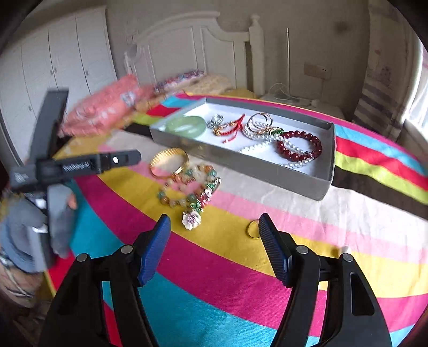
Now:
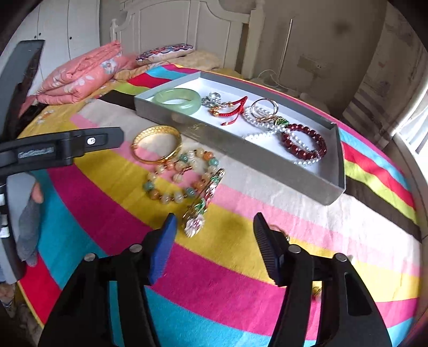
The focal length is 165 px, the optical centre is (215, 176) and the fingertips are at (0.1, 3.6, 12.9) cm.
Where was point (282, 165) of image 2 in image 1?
[274, 169]
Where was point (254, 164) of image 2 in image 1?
[249, 172]
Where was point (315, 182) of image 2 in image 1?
[305, 181]
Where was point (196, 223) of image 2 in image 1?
[192, 218]
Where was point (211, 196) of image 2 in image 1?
[207, 198]
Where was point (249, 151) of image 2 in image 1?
[244, 161]
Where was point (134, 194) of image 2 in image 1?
[150, 202]
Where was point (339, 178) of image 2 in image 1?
[330, 172]
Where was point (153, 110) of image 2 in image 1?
[165, 137]
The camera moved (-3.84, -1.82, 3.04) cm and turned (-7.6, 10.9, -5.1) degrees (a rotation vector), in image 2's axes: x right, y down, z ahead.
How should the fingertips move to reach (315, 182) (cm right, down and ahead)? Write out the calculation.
Same point in image 1: (305, 181)
Lens distortion: too large to triangulate
Depth ≈ 13.9 cm
Right of the camera ≈ 9.7 cm
Down from the camera ≈ 0.6 cm
From the fingertips = (right, down, depth) - fingertips = (9.7, 0.6, 13.9) - (0.1, 3.6, 12.9) = (9.6, -3.0, 1.0) cm
Is that point where the fingertips would close? no
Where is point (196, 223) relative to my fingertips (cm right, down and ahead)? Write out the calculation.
Same point in image 1: (192, 218)
Lens distortion: small
Corrected for the turn = (192, 218) rotated by (7.6, -10.9, 5.1) degrees = (157, 193)
Parallax in x = 157 - 196 = -39 px
Pixels from centre = 157 - 215 = -58 px
Depth = (focal length × move right - pixels from centre × move ahead) / parallax = (165 × (-3.84) - (-58) × 3.04) / (-39) = (-633.6 - (-176.32)) / (-39) = -457.28 / (-39) = 11.7 cm
Right of the camera = (x - centre x) × depth / focal length = (196 - 215) × 11.7 / 165 = -1.3 cm
Down from the camera = (y - centre y) × depth / focal length = (223 - 176) × 11.7 / 165 = 3.3 cm
From the fingertips = (right, down, depth) - fingertips = (-1.3, 3.3, 11.7) - (0.1, 3.6, 12.9) = (-1.4, -0.3, -1.2) cm
Is that point where the fingertips would close? yes
